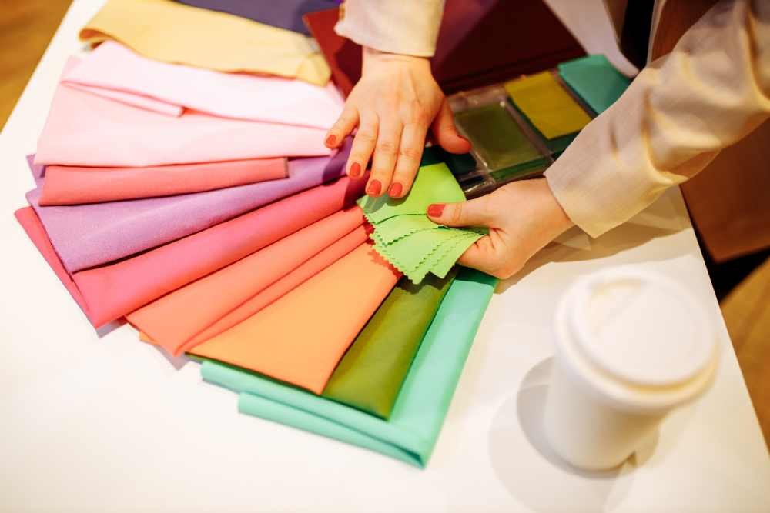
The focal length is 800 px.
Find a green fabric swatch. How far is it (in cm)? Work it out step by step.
Pixel: (413, 393)
Opposite edges: (242, 411), (469, 349)
Span in the image = sqrt((469 - 242)^2 + (411 - 349)^2) = 235 px
True span ≈ 16.8 cm
Depth = focal length * true span / span in the image = 800 * 16.8 / 235 = 57.2 cm
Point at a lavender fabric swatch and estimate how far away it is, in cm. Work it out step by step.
Pixel: (163, 213)
Opposite edges: (50, 238), (343, 171)
Span in the image = sqrt((343 - 50)^2 + (238 - 171)^2) = 301 px
True span ≈ 24.6 cm
Depth = focal length * true span / span in the image = 800 * 24.6 / 301 = 65.4 cm
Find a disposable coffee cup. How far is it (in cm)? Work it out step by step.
Pixel: (623, 364)
Opposite edges: (572, 464), (667, 279)
Span in the image = sqrt((667 - 572)^2 + (464 - 279)^2) = 208 px
True span ≈ 12.3 cm
Depth = focal length * true span / span in the image = 800 * 12.3 / 208 = 47.3 cm
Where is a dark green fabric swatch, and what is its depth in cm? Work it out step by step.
Pixel: (386, 348)
Opposite edges: (348, 404), (454, 269)
Span in the image = sqrt((454 - 348)^2 + (404 - 269)^2) = 172 px
True span ≈ 12.7 cm
Depth = focal length * true span / span in the image = 800 * 12.7 / 172 = 59.1 cm
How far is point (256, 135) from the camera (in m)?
0.713
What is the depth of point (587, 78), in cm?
77.2
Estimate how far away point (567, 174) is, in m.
0.633
